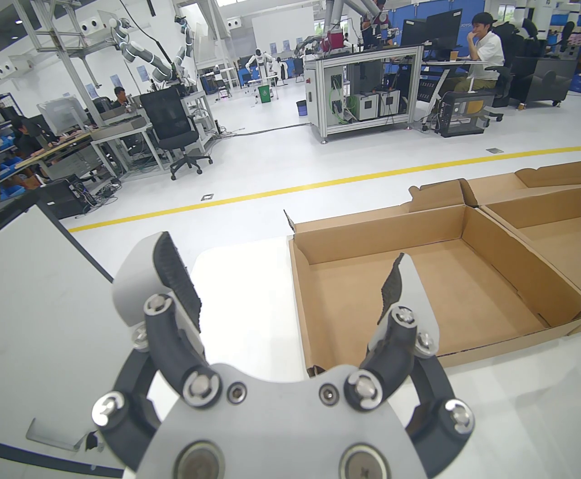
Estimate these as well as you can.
The spot at (248, 5) sits 4.65 m from the camera.
Of the pair the spot at (96, 267) and the spot at (272, 80), the one farther out is the spot at (272, 80).
The estimated depth of the spot at (112, 20) from the camera is 2.58 m.
The distance between the lens and the spot at (100, 39) is 3.06 m.
The distance between the lens and the spot at (98, 149) is 3.20 m.
